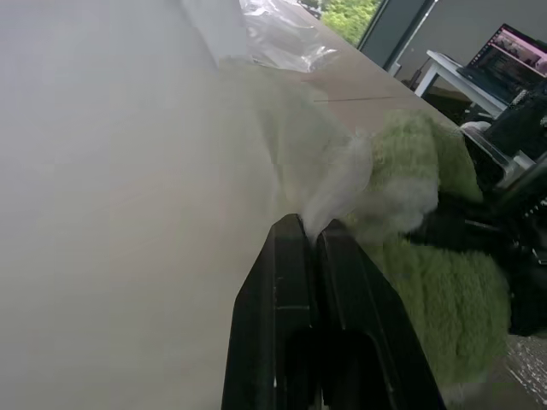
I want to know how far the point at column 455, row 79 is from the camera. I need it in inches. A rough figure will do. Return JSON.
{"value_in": 38}
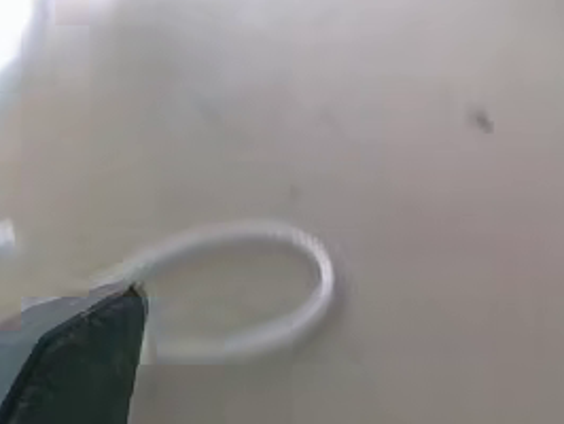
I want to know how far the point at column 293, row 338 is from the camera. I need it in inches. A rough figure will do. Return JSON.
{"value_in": 6}
